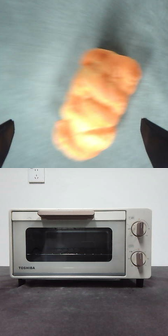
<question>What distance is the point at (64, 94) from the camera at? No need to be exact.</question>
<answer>213 mm</answer>
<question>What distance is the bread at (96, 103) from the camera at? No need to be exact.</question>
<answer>159 mm</answer>
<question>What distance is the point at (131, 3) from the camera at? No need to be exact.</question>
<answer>183 mm</answer>
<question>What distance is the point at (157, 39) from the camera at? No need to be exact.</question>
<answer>183 mm</answer>
